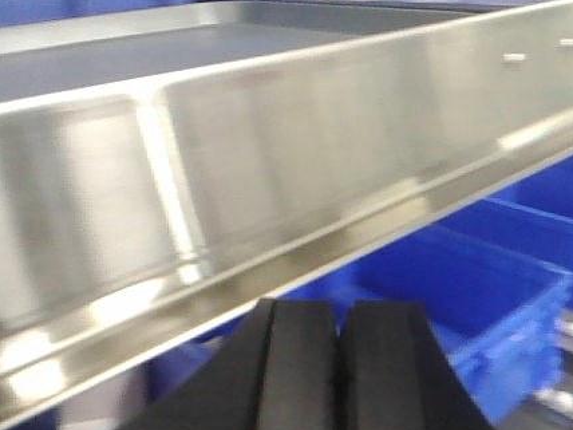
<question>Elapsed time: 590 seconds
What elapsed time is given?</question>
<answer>The elapsed time given is 590 seconds.</answer>
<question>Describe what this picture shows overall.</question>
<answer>A long, shiny silver metal side runs diagonally across the view, with a grey surface above it. Below and behind it are bright blue plastic containers, somewhat blurred. Two dark gripper fingers reach in from the bottom edge.</answer>
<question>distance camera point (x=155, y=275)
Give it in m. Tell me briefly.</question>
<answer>Maybe 0.220 m.</answer>
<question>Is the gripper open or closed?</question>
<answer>The gripper looks closed, with its two fingers side by side and almost touching.</answer>
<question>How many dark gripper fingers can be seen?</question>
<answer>Two fingers</answer>
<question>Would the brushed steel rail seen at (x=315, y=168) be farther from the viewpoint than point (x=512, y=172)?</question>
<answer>No</answer>
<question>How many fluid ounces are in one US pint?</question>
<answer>There are 16 US fluid ounces in one US pint.</answer>
